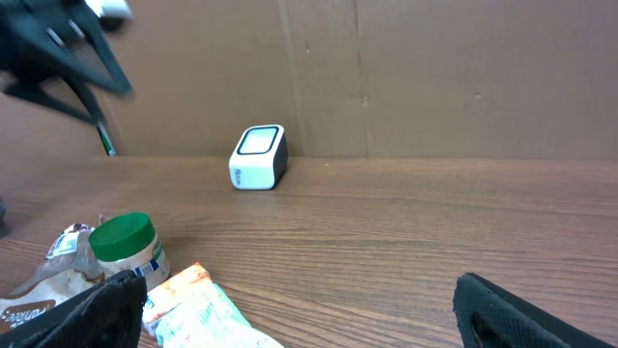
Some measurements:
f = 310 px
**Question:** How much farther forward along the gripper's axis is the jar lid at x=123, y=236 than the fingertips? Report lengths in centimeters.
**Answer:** About 21.0 cm

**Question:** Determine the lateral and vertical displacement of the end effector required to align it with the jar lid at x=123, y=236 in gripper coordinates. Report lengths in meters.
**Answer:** Left 0.204 m, then down 0.135 m

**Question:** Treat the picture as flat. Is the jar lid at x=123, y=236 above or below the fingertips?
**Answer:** Above

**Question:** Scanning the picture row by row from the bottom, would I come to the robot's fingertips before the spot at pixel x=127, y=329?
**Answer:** No

